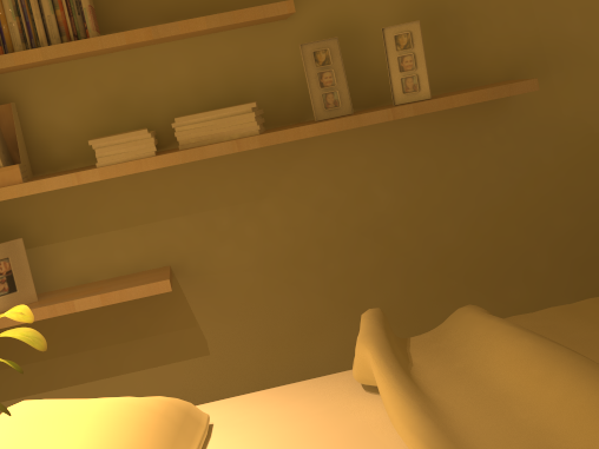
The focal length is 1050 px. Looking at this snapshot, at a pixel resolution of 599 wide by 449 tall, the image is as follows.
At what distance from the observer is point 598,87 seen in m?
3.82

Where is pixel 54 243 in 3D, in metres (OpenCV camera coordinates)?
(-0.85, 0.07, 3.67)

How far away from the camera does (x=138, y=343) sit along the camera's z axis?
3.74 meters

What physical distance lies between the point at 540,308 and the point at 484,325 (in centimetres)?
151

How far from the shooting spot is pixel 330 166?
3.75 meters

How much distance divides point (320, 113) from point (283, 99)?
21cm

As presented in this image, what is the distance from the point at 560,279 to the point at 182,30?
167 cm

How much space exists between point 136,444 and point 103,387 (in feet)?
5.80

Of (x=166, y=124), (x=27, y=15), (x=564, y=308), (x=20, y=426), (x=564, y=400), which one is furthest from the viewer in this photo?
(x=166, y=124)

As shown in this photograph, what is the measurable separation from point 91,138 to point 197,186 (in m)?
0.40

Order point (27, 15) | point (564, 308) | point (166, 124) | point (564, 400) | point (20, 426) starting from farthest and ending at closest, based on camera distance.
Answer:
1. point (166, 124)
2. point (27, 15)
3. point (564, 308)
4. point (20, 426)
5. point (564, 400)

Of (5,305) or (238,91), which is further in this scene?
(238,91)

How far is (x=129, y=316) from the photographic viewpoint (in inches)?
147

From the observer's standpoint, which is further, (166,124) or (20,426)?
(166,124)

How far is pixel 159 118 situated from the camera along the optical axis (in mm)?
3661

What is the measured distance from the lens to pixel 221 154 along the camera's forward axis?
3.40m

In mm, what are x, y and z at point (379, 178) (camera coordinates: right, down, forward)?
(288, -165, 3770)

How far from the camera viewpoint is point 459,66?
3.76m

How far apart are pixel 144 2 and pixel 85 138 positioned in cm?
51

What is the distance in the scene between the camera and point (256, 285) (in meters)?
3.77

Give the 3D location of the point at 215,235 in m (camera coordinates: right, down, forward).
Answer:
(-0.30, 0.04, 3.73)

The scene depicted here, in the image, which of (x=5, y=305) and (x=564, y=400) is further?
(x=5, y=305)

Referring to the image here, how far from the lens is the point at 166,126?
12.0 ft
